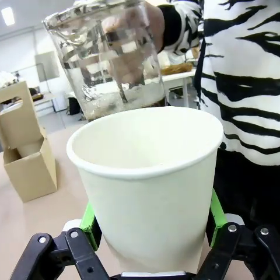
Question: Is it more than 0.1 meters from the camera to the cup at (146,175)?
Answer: no

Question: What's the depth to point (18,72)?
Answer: about 5.171 meters

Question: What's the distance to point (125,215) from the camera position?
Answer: about 0.083 meters

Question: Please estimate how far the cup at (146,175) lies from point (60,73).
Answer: about 6.547 meters

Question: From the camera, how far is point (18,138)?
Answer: about 0.412 meters

